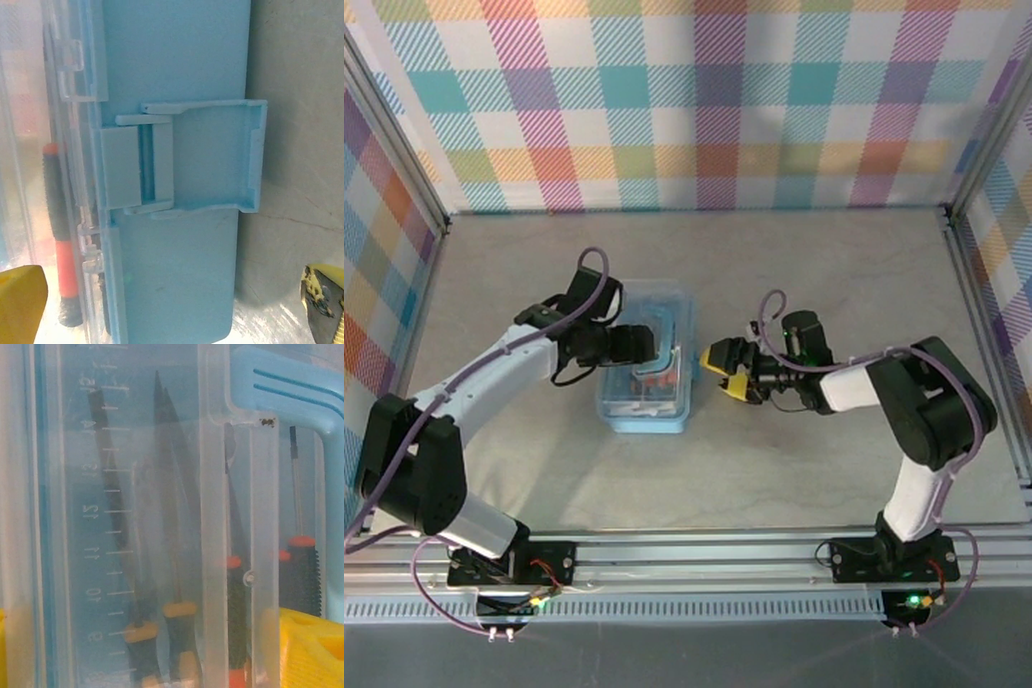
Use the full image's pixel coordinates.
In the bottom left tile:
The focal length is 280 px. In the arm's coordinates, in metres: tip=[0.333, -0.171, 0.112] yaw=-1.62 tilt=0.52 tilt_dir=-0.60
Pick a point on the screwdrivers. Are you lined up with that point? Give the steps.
Screwdrivers: at (169, 523)
Spot straight below the gripper: (104, 569)
Gap right in the image ≈ 0.008 m
Gap up in the image ≈ 0.033 m
Image right, in the arm's axes = (cos(yaw), sin(yaw)) = (cos(-1.62), sin(-1.62)) = (-0.049, -0.999)
Image up, in the arm's axes = (-sin(yaw), cos(yaw)) = (0.999, -0.049)
Move = gap right * image right + gap up * image up = 0.008 * (-0.049, -0.999) + 0.033 * (0.999, -0.049) = (0.033, -0.010) m
Target = tip + move = (0.333, -0.171) + (0.033, -0.010) = (0.366, -0.181) m
Length of the move = sqrt(0.033^2 + (-0.010)^2) = 0.034 m
Lined up (within 0.02 m)? 0.034 >= 0.02, so no
